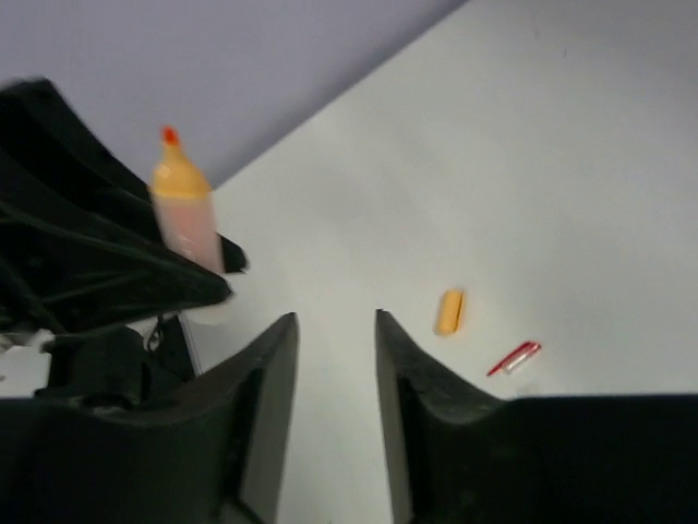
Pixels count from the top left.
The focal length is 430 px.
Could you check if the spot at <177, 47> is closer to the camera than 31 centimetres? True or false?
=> False
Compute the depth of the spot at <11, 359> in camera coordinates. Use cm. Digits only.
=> 37.4
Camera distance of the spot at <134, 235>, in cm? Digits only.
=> 18.5
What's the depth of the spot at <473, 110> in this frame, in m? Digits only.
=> 0.509
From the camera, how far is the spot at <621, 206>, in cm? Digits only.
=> 39.2
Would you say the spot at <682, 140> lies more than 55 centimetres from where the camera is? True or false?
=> False
